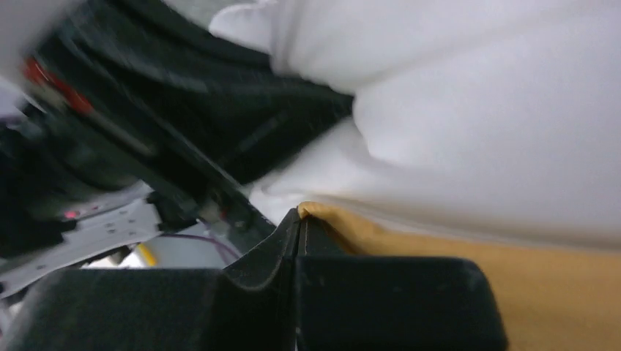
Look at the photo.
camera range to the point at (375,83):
16 cm.
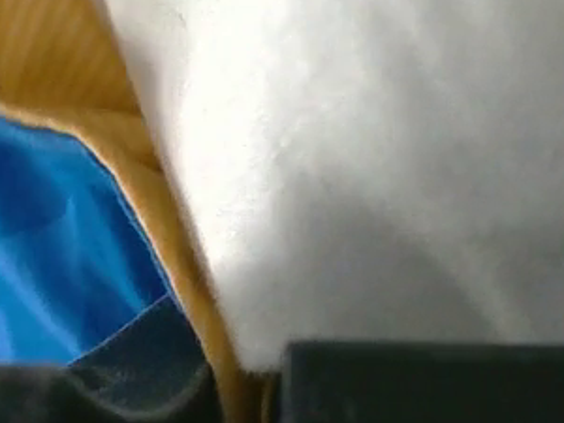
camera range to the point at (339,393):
3 cm.
